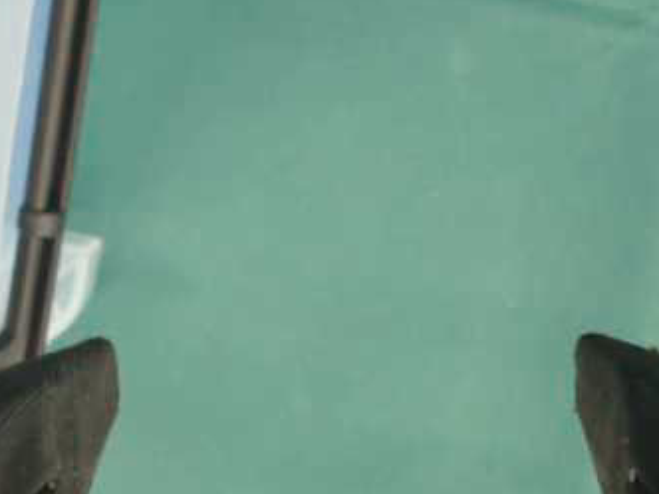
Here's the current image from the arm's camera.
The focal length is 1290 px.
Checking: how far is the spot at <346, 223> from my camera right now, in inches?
14.8 in
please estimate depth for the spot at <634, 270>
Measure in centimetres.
37.2 cm
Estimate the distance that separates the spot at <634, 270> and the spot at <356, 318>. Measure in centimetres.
8.2 cm
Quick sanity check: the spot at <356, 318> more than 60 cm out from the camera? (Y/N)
N
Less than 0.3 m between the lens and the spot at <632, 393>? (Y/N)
Y
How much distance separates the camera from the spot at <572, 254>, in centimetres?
37.3 cm
